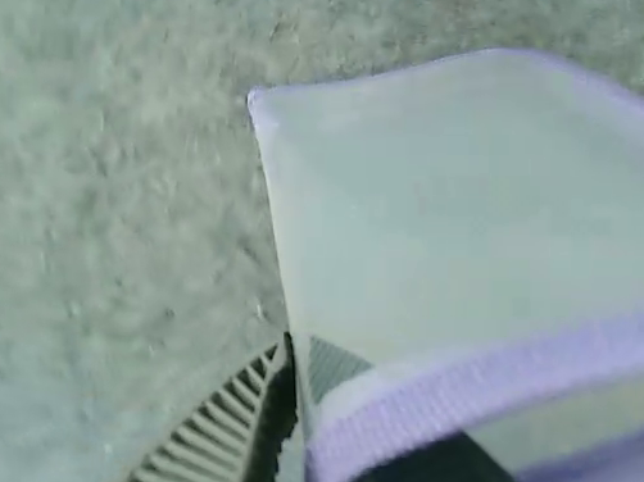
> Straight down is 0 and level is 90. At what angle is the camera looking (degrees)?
About 6°.
